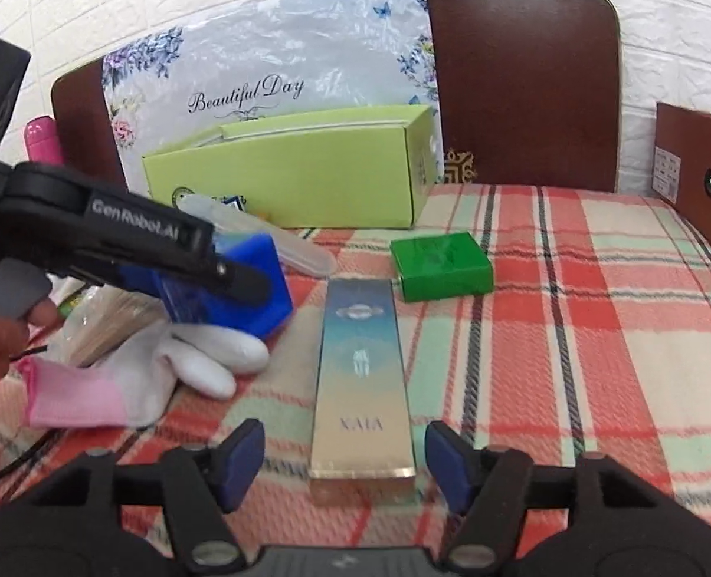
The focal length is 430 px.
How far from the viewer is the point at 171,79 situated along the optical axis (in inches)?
20.59

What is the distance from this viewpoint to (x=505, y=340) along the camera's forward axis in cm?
23.4

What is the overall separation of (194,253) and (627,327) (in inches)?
9.49

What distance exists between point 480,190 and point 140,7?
557 millimetres

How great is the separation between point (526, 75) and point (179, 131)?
1.500ft

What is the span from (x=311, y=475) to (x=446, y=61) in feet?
1.47

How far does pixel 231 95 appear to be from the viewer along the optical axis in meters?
0.52

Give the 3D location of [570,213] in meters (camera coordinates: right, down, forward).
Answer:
(0.199, -0.072, 0.369)

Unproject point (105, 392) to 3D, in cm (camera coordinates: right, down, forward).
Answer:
(-13.0, 5.2, 19.6)

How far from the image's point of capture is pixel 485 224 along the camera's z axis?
372 mm

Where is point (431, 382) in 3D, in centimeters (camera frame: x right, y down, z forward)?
(3.8, 4.6, 21.3)

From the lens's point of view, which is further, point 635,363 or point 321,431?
point 635,363

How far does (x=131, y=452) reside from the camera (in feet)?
0.59

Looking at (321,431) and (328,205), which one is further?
(328,205)

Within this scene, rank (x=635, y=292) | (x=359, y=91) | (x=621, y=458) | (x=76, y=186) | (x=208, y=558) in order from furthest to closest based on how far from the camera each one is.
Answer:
(x=359, y=91) → (x=635, y=292) → (x=621, y=458) → (x=76, y=186) → (x=208, y=558)

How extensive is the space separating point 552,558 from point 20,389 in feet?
1.03

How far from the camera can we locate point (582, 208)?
0.38 metres

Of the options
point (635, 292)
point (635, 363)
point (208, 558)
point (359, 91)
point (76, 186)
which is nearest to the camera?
point (208, 558)

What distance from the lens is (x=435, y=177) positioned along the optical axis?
1.601 ft

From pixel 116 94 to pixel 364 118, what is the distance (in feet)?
1.29

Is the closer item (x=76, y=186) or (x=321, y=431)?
(x=76, y=186)

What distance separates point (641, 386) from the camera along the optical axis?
187 millimetres

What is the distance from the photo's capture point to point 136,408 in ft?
0.65
